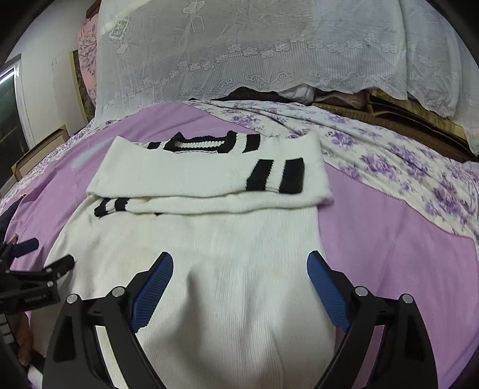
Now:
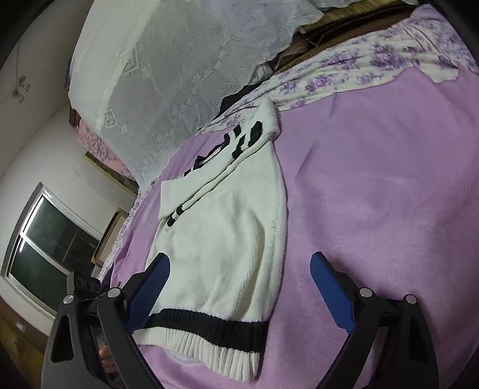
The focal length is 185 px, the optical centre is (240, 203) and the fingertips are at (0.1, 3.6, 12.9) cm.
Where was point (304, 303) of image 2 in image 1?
out of view
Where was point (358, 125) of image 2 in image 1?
[422, 274]
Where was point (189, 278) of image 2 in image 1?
out of view
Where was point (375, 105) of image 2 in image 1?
[435, 253]
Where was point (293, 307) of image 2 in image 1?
out of view
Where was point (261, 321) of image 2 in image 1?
out of view
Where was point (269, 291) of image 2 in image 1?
out of view
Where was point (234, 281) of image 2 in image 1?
out of view
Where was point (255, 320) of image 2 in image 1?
out of view
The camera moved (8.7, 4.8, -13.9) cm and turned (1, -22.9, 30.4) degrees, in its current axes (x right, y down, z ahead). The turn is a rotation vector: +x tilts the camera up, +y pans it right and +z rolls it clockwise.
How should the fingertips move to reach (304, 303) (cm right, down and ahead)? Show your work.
Same point in image 1: out of view, so can't triangulate
Depth: about 11.0 cm
Right of the camera: about 4.5 cm
Down from the camera: about 7.0 cm
From the fingertips = (right, down, depth) - fingertips = (4.5, 7.0, 11.0) - (0.1, 3.6, 12.9) = (4.4, 3.4, -1.9) cm
Between the fingers? no
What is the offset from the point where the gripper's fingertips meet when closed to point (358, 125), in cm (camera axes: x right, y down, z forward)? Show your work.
Same point in image 1: (422, 274)
Lens distortion: too large to triangulate
Depth: about 16.0 cm
Right of the camera: about 12.9 cm
Down from the camera: about -8.6 cm
From the fingertips = (right, down, depth) - fingertips = (12.9, -8.6, 16.0) - (0.1, 3.6, 12.9) = (12.8, -12.2, 3.1) cm
Between the fingers? no
